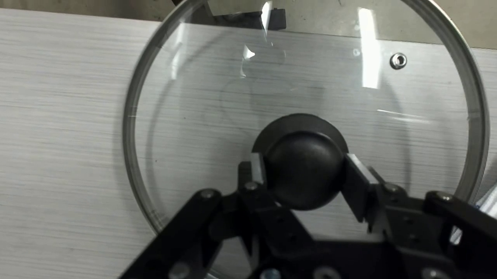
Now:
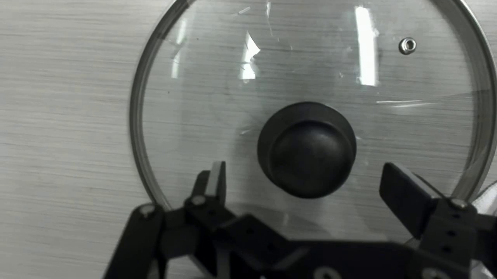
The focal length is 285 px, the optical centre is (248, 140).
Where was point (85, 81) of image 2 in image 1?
[84, 149]
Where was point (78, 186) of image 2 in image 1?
[63, 247]
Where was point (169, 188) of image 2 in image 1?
hidden
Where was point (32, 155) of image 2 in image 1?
[22, 216]
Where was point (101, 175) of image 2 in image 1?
[88, 235]
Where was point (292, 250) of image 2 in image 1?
on the gripper
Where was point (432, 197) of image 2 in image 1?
on the gripper
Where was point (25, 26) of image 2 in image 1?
[37, 102]
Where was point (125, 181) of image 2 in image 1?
[111, 242]
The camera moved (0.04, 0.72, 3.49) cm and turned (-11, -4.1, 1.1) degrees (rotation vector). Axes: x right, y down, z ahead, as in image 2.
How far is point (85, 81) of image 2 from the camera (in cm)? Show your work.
Same point in image 1: (84, 149)
Lens distortion: small
Without the rotation = (84, 149) rotated by (11, 4.1, -1.1) degrees = (108, 97)
Disparity in x = 108 - 85 = 23 px
Pixels from centre = 108 - 248 = -140 px
Depth = (focal length * move right - pixels from centre * move ahead) / disparity = (285 * 0.04 - (-140) * 3.49) / 23 = (11.4 - (-488.6)) / 23 = 500 / 23 = 21.7 cm
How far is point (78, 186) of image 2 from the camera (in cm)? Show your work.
Same point in image 1: (63, 247)
Lens distortion: small
Without the rotation = (63, 247) rotated by (11, 4.1, -1.1) degrees = (100, 188)
Disparity in x = 100 - 78 = 22 px
Pixels from centre = 100 - 248 = -148 px
Depth = (focal length * move right - pixels from centre * move ahead) / disparity = (285 * 0.04 - (-148) * 3.49) / 22 = (11.4 - (-516.52)) / 22 = 527.92 / 22 = 24.0 cm
